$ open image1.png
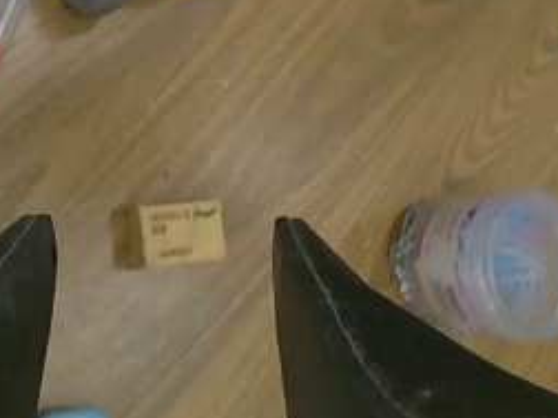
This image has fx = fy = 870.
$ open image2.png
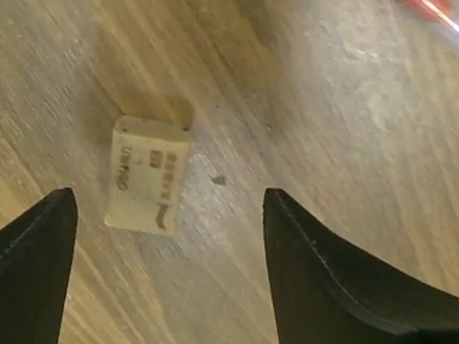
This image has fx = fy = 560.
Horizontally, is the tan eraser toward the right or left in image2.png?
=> left
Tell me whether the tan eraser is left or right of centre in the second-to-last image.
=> left
